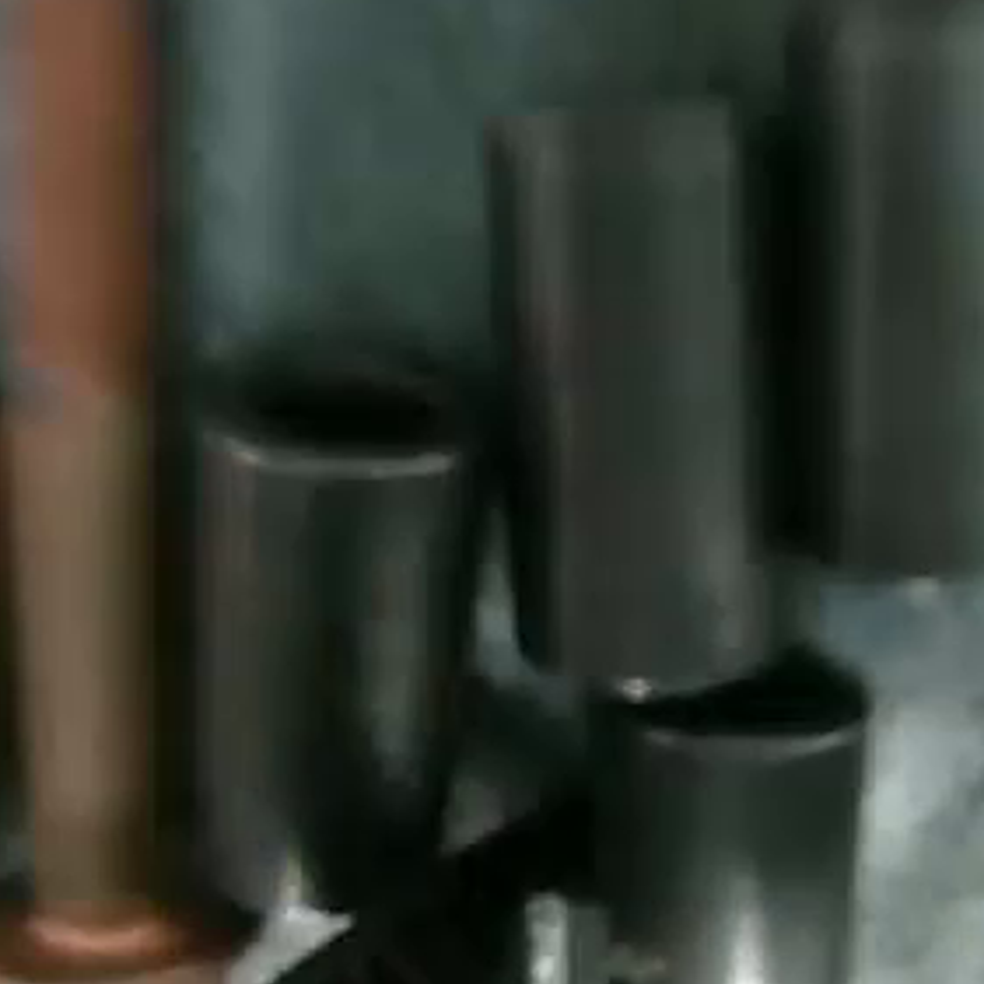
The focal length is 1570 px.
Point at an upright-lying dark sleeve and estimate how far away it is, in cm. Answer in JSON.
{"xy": [733, 912], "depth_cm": 10.3}
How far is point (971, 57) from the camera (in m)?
0.085
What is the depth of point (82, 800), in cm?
10.6
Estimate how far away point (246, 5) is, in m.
0.094
